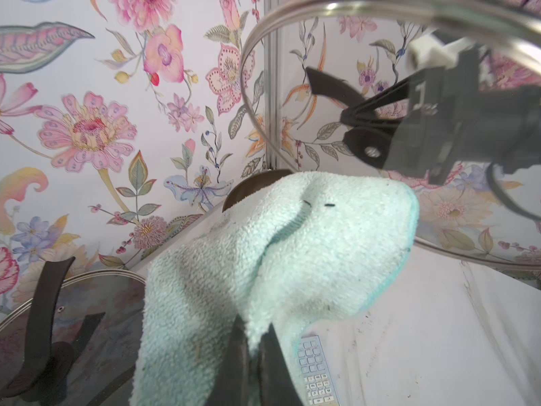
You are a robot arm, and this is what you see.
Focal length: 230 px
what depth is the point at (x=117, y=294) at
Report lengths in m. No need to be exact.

0.40 m

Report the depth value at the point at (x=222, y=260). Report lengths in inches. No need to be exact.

4 in

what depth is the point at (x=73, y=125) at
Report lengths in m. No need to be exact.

0.36 m

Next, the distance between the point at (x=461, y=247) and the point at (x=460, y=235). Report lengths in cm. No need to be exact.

3 cm

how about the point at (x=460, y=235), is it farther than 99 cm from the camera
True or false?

False

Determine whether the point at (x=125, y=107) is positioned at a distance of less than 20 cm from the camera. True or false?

False

